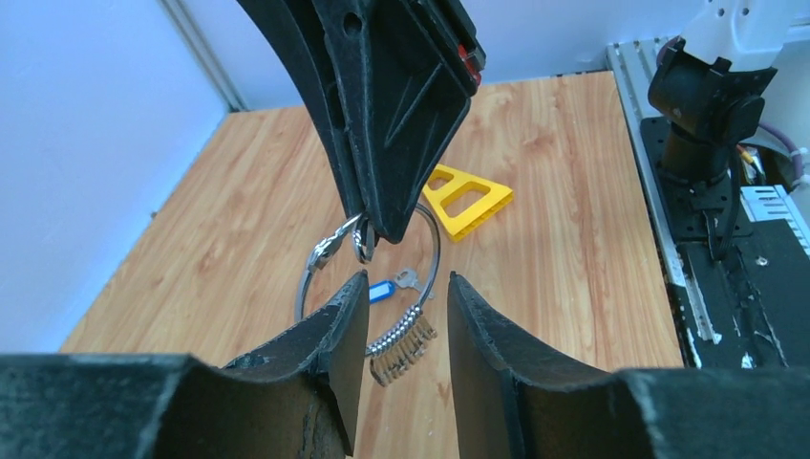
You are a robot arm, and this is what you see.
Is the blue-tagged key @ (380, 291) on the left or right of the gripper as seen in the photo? left
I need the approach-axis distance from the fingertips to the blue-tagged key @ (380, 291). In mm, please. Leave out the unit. 159
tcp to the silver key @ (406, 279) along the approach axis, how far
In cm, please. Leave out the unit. 17.1
